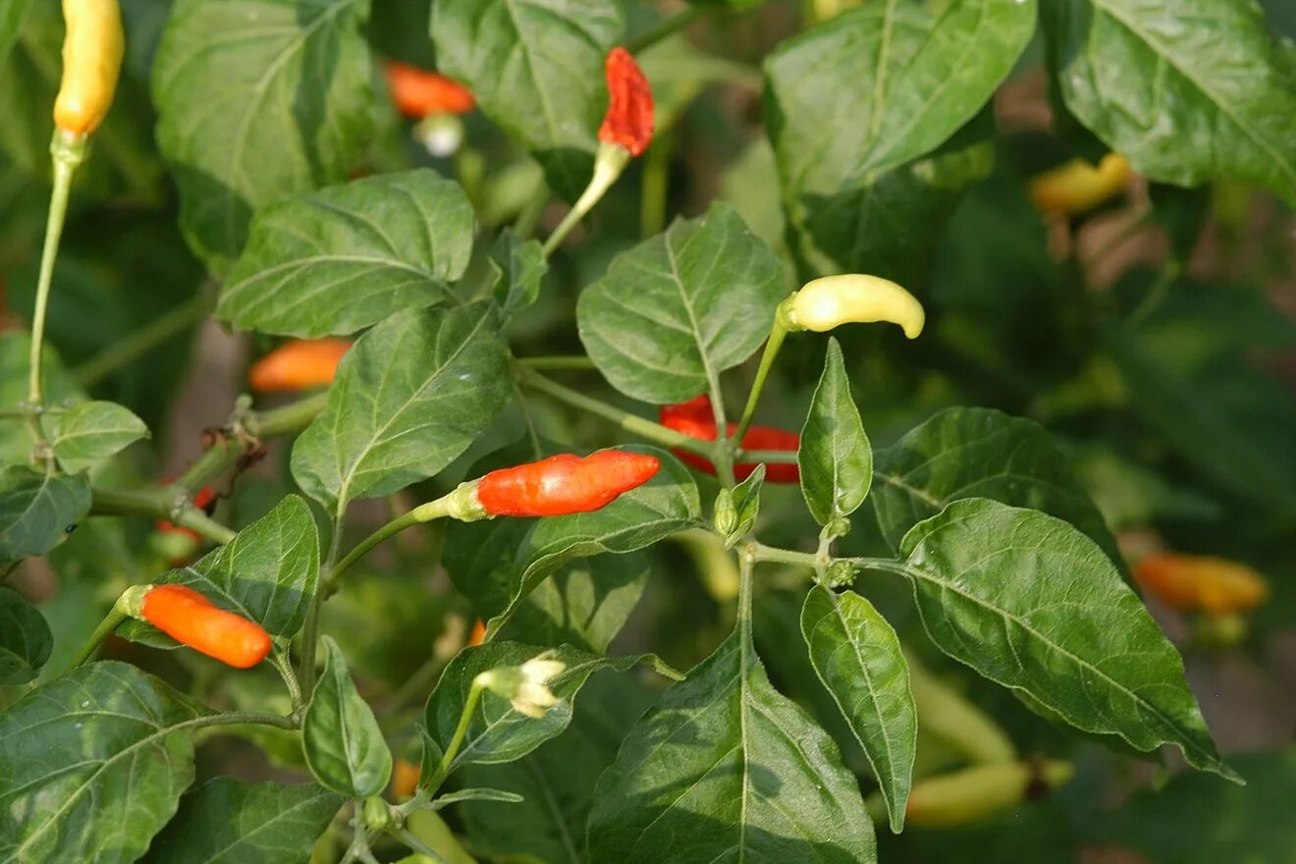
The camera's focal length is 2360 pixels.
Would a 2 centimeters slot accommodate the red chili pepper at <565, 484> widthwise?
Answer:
yes
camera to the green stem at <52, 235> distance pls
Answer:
37 centimeters
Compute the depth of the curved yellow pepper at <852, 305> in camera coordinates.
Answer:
35 centimeters
